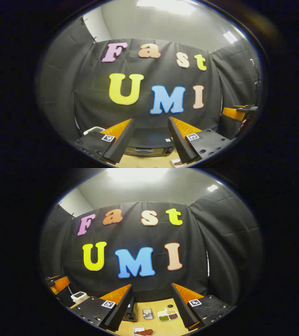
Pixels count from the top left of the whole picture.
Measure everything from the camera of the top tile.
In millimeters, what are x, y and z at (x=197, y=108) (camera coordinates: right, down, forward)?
(568, 312, 717)

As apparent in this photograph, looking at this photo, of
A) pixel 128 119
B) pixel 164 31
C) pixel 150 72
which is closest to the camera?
pixel 128 119

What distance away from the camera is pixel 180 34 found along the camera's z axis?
1.62 m

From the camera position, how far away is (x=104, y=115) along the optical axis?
62.3 cm

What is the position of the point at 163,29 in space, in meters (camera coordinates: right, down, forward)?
(0.413, -1.877, 1.599)

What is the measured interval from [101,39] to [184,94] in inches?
99.16

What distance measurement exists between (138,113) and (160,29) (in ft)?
7.96

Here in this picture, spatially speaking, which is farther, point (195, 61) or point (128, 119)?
point (195, 61)

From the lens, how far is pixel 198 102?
73.2 cm

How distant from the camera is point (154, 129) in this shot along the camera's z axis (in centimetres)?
63.9

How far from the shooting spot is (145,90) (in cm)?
71.6

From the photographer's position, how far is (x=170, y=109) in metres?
0.71

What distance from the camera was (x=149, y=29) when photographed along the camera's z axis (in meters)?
1.65

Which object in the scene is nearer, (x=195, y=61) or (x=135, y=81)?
(x=135, y=81)

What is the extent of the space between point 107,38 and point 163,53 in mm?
2318

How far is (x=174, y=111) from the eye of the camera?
0.70 m

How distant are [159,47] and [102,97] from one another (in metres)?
0.95
